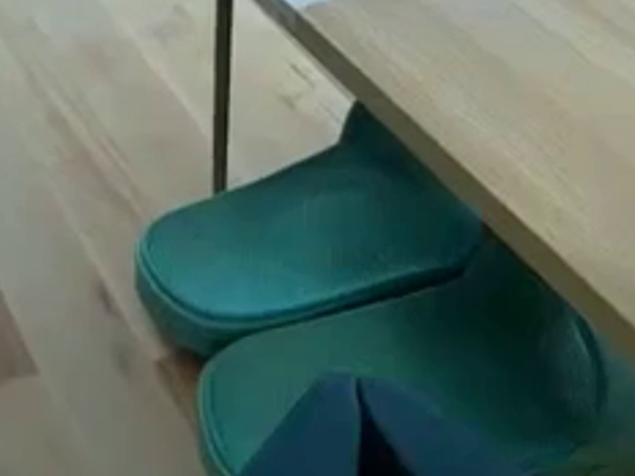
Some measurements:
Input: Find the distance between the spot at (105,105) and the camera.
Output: Around 0.503 metres.
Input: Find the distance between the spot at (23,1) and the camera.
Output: Around 0.571 metres.
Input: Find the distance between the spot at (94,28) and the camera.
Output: Around 0.556 metres.
